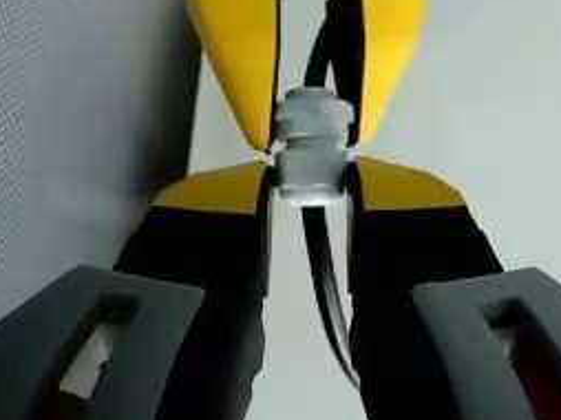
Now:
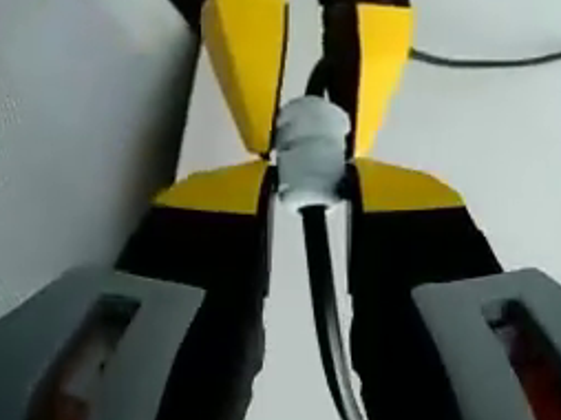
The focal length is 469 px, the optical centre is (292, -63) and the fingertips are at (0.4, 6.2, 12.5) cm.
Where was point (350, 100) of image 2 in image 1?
[353, 88]
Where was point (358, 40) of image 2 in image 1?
[362, 23]
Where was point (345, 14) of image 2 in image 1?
out of view
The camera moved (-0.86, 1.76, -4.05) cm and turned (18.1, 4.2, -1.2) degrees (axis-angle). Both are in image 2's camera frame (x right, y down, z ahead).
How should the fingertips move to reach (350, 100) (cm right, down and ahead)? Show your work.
Same point in image 1: (353, 88)
Lens distortion: small
Corrected for the turn = (353, 88) rotated by (-18.1, -4.2, 1.2) degrees = (320, 276)
Parallax in y = 276 - 100 = 176 px
Pixels from centre = 276 - (-63) = 339 px
Depth = (focal length × move down - pixels from centre × move ahead) / parallax = (469 × 1.76 - 339 × (-4.05)) / 176 = (825.44 - (-1372.95)) / 176 = 2198.39 / 176 = 12.5 cm
Right of the camera ≈ 1.6 cm
Down from the camera ≈ 4.6 cm
From the fingertips = (right, down, depth) - fingertips = (1.6, 4.6, 12.5) - (0.4, 6.2, 12.5) = (1.2, -1.6, 0.0) cm
Between the fingers? maybe
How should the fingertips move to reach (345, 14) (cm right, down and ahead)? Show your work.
Same point in image 1: out of view, so can't triangulate
Depth ≈ 14.5 cm
Right of the camera = (x - centre x) × depth / focal length = (345 - 292) × 14.5 / 469 = 1.6 cm
Down from the camera = (y - centre y) × depth / focal length = (14 - (-63)) × 14.5 / 469 = 2.4 cm
From the fingertips = (right, down, depth) - fingertips = (1.6, 2.4, 14.5) - (0.4, 6.2, 12.5) = (1.2, -3.8, 2.0) cm
Between the fingers? no
